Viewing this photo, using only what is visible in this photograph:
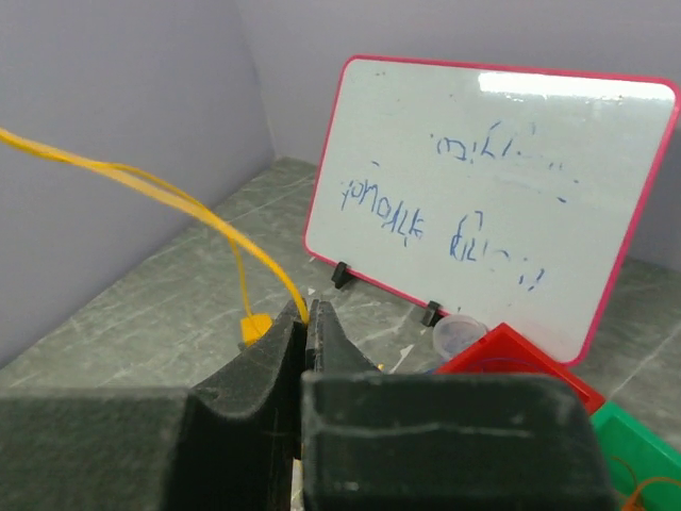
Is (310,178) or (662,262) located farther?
(310,178)

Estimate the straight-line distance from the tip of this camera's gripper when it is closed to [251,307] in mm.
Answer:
557

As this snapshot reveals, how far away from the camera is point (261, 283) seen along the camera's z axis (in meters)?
0.721

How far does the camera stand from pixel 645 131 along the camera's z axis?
17.37 inches

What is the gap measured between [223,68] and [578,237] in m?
0.681

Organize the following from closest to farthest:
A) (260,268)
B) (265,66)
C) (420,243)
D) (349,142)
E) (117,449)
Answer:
(117,449), (420,243), (349,142), (260,268), (265,66)

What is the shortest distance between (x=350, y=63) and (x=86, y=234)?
505 millimetres

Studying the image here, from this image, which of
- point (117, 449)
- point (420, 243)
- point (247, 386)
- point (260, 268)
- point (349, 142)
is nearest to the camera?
point (117, 449)

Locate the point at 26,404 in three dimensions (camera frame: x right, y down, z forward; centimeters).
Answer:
(-2.2, 1.1, 3.2)

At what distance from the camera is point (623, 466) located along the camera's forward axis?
41.8 centimetres

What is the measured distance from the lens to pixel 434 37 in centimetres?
62.9

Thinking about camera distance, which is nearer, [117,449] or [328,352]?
[117,449]

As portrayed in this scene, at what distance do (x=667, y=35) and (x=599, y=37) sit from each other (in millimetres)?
62

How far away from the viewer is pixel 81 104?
2.234ft

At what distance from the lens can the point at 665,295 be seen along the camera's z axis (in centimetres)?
57.8

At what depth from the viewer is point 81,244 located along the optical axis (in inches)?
29.49

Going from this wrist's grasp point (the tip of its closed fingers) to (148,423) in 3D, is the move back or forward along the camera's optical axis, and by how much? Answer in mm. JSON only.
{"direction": "back", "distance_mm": 118}

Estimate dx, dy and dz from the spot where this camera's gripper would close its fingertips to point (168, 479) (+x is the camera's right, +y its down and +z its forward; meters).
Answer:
(-0.002, -0.003, -0.118)

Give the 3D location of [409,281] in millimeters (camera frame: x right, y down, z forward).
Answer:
(89, 34, 607)

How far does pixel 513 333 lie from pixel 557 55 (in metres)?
0.330

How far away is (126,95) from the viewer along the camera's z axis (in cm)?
73.0

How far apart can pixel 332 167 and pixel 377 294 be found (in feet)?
0.648

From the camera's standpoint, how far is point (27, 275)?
0.697m

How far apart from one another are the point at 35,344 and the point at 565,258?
0.768 metres

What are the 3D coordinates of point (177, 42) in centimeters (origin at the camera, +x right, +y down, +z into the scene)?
(-27.7, -36.0, 76.7)

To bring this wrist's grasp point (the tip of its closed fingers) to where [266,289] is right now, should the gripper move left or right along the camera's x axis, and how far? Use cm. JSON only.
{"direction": "left", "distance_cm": 10.5}

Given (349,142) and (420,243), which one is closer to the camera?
(420,243)
